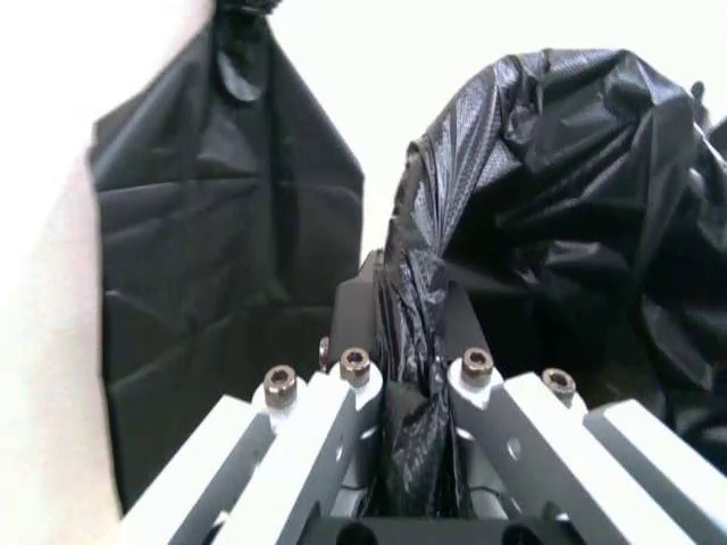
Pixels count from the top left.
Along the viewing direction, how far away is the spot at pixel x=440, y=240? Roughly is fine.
Around 11 cm
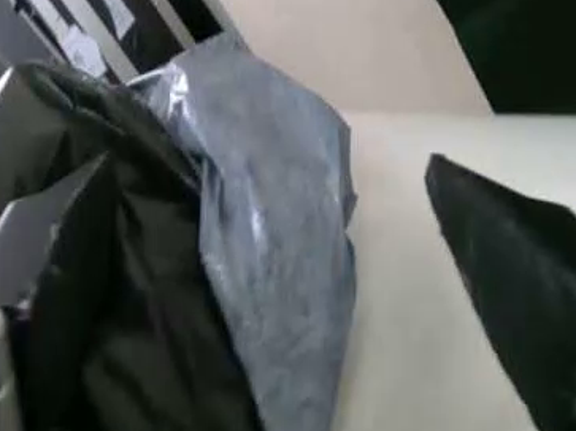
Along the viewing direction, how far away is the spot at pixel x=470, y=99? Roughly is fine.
Around 58 cm
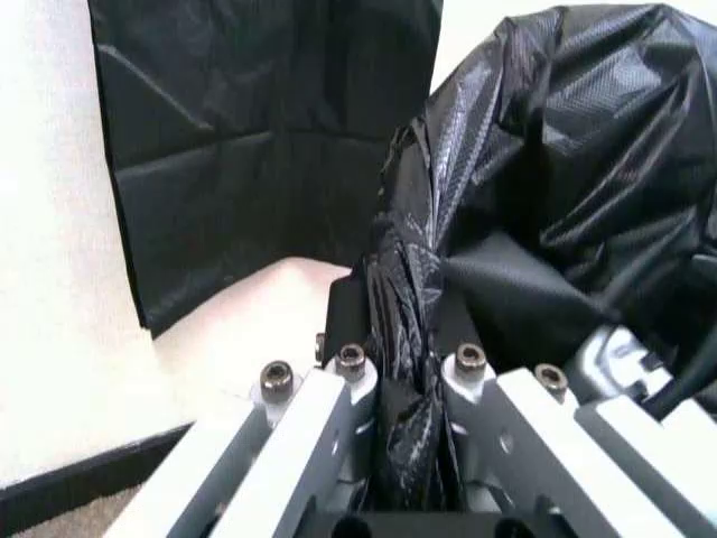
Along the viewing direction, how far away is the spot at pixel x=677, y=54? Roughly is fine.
Around 12 cm
